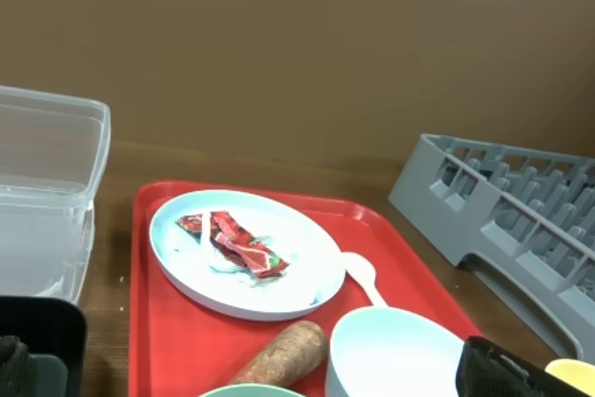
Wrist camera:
Relative to my fingers, the plate near column 280, row 299 is on my right.
To grasp the red plastic tray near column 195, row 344, the jaws have to slide left.
I need to move sideways to line up with the carrot, and the move is 1.2 in to the right.
From where the picture was taken, the carrot is about 11.5 in away.
